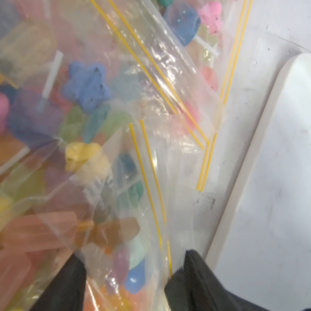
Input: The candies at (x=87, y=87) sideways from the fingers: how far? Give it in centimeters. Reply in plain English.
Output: To line the gripper up with the candies at (x=87, y=87), it needs to move 2.5 centimeters to the left.
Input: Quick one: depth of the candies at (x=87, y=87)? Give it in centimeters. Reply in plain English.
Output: The range from the camera to the candies at (x=87, y=87) is 9.5 centimeters.
